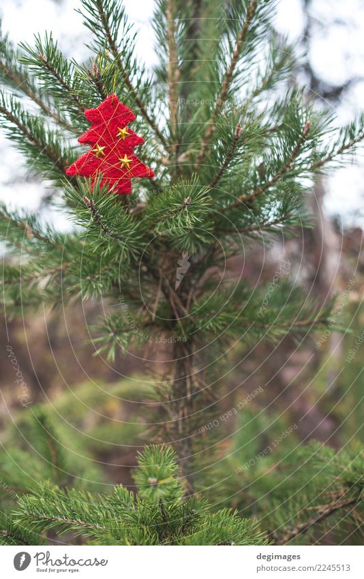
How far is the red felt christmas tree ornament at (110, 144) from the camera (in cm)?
39.5
